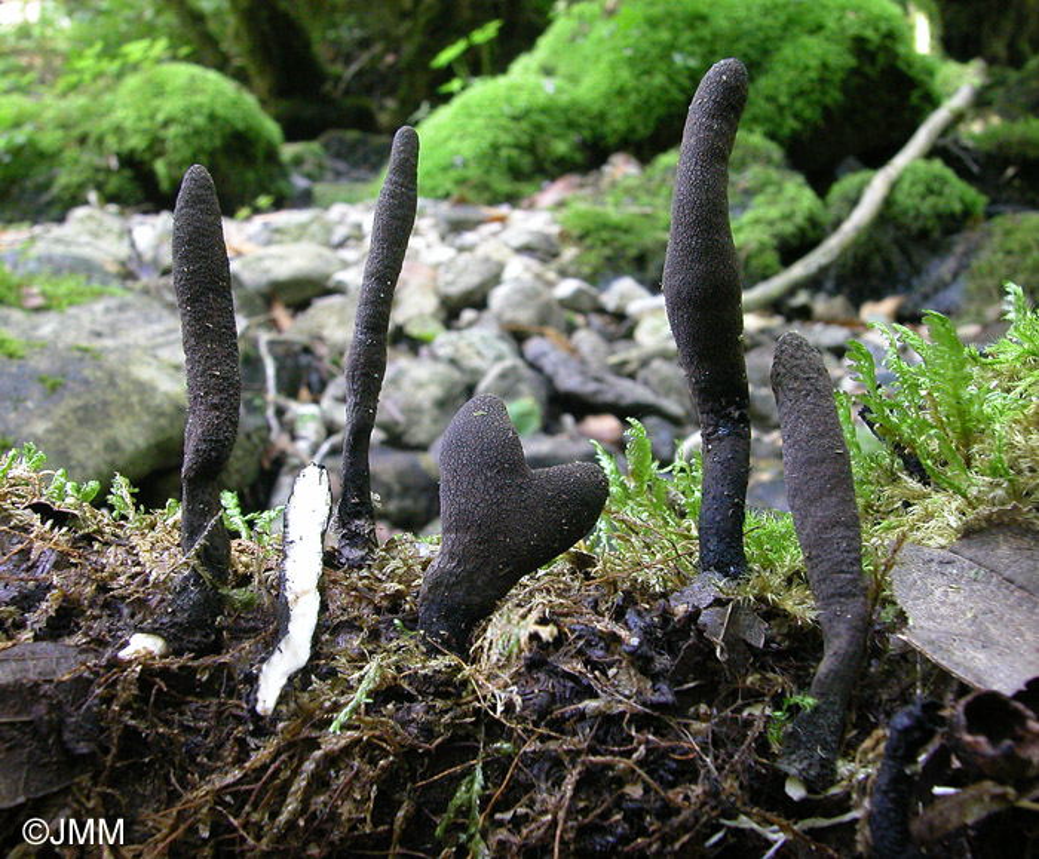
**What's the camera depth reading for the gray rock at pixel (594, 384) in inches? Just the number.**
36.9

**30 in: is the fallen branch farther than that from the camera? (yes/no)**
yes

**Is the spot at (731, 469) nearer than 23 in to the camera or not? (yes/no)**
yes

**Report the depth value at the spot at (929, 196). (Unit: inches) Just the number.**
46.1

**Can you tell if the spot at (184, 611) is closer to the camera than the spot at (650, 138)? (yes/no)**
yes

